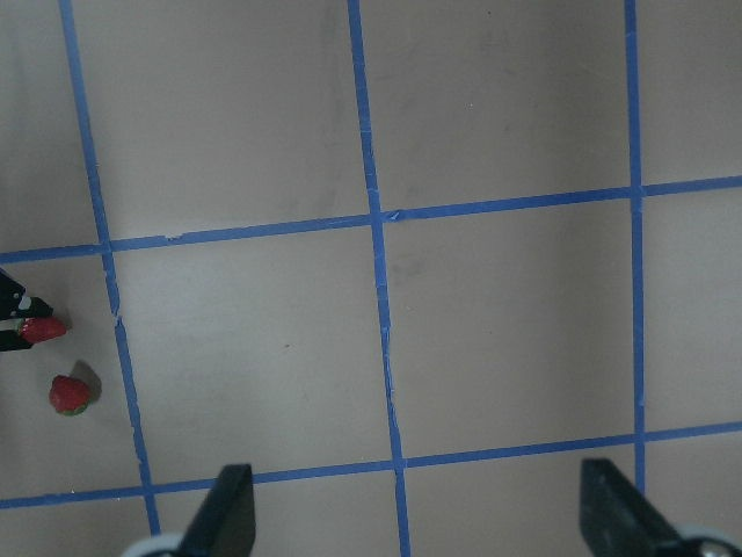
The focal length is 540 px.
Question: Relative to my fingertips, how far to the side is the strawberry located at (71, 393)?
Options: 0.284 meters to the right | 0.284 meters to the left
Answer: 0.284 meters to the left

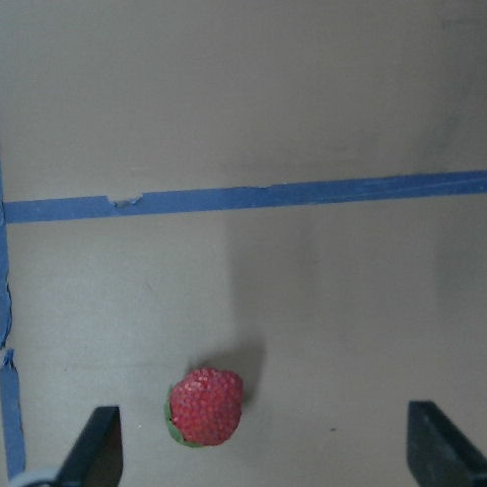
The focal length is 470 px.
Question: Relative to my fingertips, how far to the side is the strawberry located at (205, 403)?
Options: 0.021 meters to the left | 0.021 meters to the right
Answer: 0.021 meters to the left

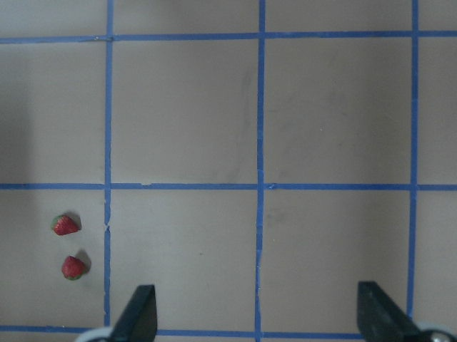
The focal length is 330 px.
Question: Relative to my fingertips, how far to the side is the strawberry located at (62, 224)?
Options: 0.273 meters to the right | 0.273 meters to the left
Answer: 0.273 meters to the left

